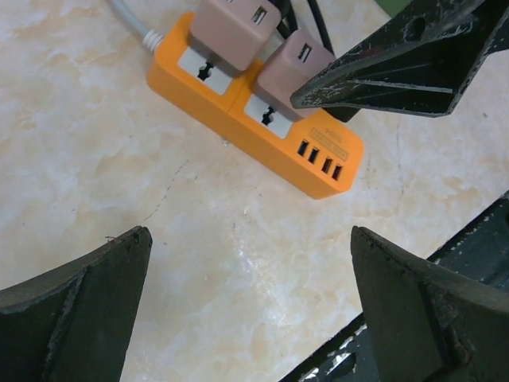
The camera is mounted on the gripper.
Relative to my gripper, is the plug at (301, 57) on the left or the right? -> Pretty sure it's right.
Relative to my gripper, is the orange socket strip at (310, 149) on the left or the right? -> Pretty sure it's right.
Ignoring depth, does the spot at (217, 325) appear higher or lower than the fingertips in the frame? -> The spot at (217, 325) is lower in the frame.
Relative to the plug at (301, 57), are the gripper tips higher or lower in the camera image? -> The gripper tips are lower in the camera image.
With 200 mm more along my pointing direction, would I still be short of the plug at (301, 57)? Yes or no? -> No
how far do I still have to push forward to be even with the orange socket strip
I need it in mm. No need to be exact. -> 94 mm forward.
